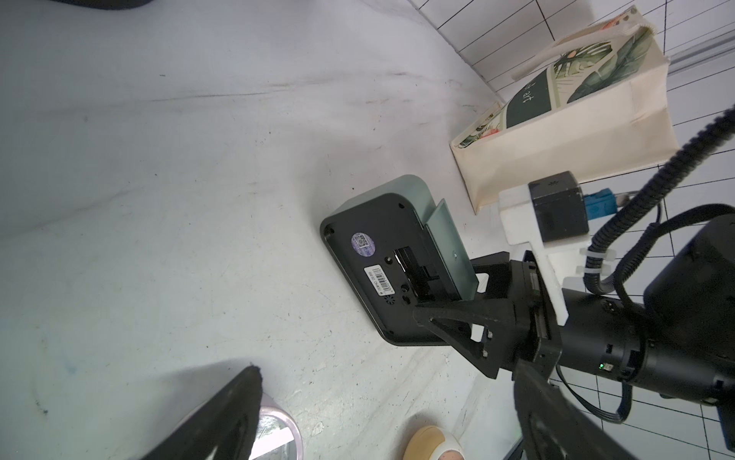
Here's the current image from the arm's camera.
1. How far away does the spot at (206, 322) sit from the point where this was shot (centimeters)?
18.0
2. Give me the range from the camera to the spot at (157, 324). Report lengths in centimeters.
16.2
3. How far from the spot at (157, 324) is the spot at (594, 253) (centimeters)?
28.5
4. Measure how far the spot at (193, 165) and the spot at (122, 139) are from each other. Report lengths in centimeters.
3.7
